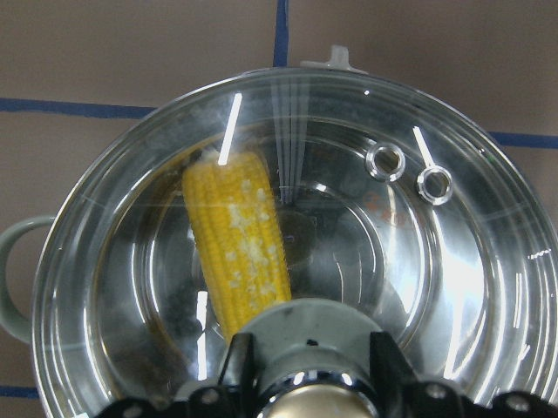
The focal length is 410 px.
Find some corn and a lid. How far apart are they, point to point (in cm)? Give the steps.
Corn: pixel (240, 244), depth ≈ 22.9 cm
Lid: pixel (436, 261), depth ≈ 24.4 cm
Offset in the image plane ≈ 11.7 cm
Depth offset = 24.4 - 22.9 = 1.5 cm
Distance = √(offset in the image plane² + depth offset²) = √(11.7² + 1.5²) = 11.8 cm
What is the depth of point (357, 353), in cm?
14.8
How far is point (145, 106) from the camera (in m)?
0.309
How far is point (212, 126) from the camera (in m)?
0.193
